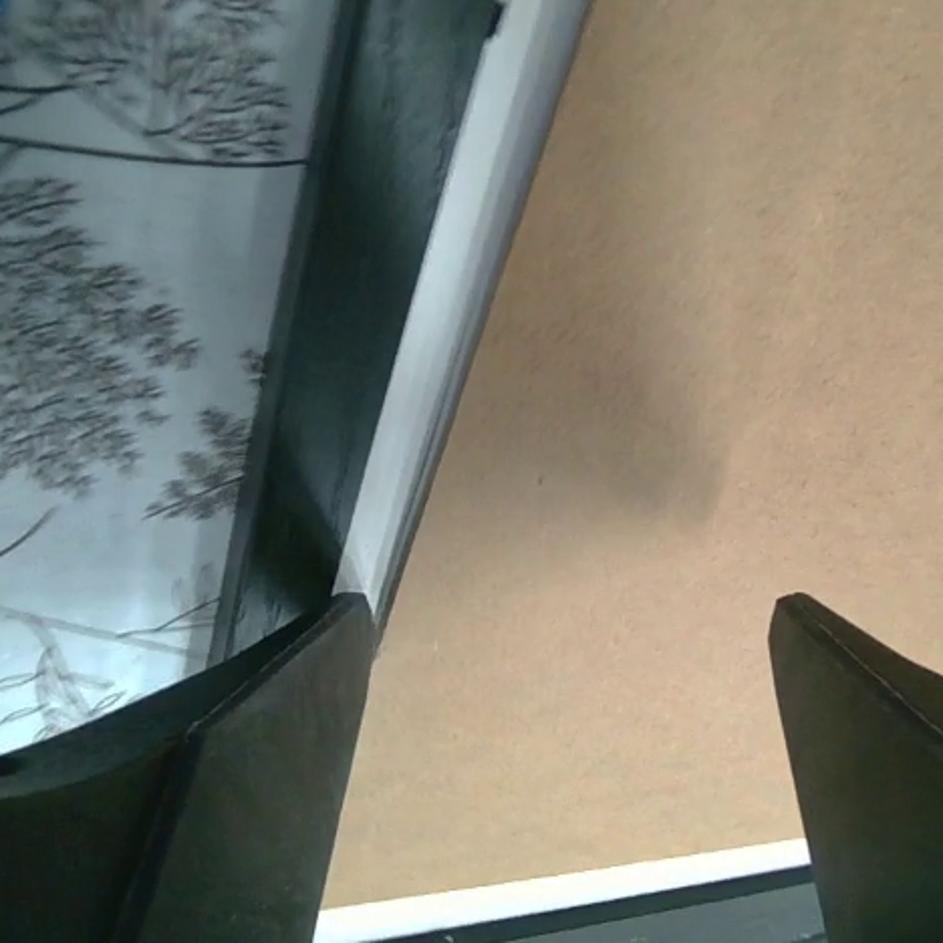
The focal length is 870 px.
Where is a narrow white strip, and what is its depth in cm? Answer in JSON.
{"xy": [526, 55], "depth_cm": 11.6}
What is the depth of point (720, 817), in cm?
25.1
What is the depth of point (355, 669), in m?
0.139
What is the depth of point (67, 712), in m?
0.156
